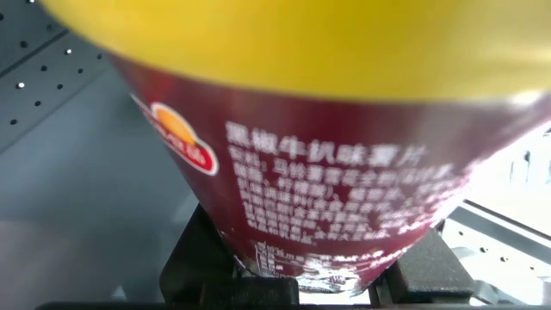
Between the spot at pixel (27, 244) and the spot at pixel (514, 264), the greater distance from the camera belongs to the spot at pixel (514, 264).
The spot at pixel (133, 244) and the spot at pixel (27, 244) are 3.1 inches apart.
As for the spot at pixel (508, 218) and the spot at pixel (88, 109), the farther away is the spot at pixel (508, 218).
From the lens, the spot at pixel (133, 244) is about 8.9 inches away.
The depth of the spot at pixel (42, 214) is 9.1 inches.
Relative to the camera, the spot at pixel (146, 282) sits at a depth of 8.4 inches.
